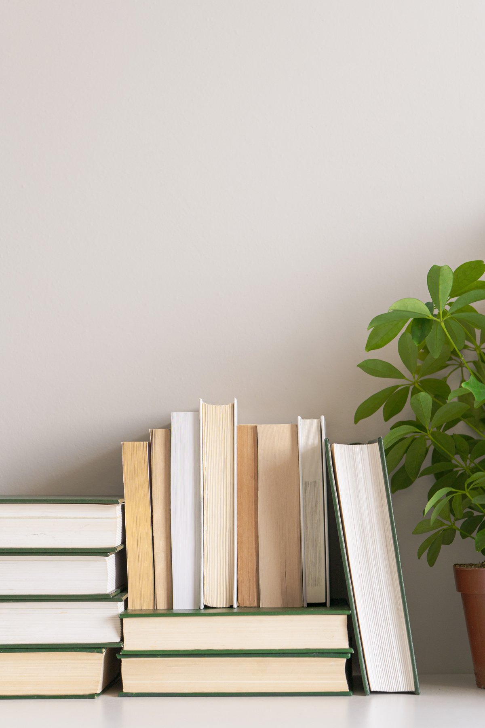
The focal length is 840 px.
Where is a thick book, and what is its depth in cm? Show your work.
Location: (372, 567)
Opposite edges: (352, 445), (393, 691)
Apparent span = sqrt((393 - 352)^2 + (691 - 445)^2) = 249 px
Real span: about 20.5 cm
Distance = focal length * real span / apparent span = 840 * 20.5 / 249 = 69.2 cm
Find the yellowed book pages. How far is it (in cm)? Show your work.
Location: (235, 674)
Opposite edges: (121, 674), (344, 674)
Apparent span = 344 - 121 = 223 px
Real span: about 18.0 cm
Distance = focal length * real span / apparent span = 840 * 18.0 / 223 = 67.8 cm
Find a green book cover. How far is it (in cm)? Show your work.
Location: (241, 610)
Opposite edges: (121, 614), (348, 608)
Apparent span = sqrt((348 - 121)^2 + (614 - 608)^2) = 227 px
Real span: about 18.6 cm
Distance = focal length * real span / apparent span = 840 * 18.6 / 227 = 68.8 cm
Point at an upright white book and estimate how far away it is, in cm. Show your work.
Location: (184, 509)
Opposite edges: (184, 412), (186, 608)
Apparent span = sqrt((186 - 184)^2 + (608 - 412)^2) = 196 px
Real span: about 17.0 cm
Distance = focal length * real span / apparent span = 840 * 17.0 / 196 = 72.9 cm
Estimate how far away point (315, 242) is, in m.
0.83
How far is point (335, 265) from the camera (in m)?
0.83
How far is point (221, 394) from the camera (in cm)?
81.8
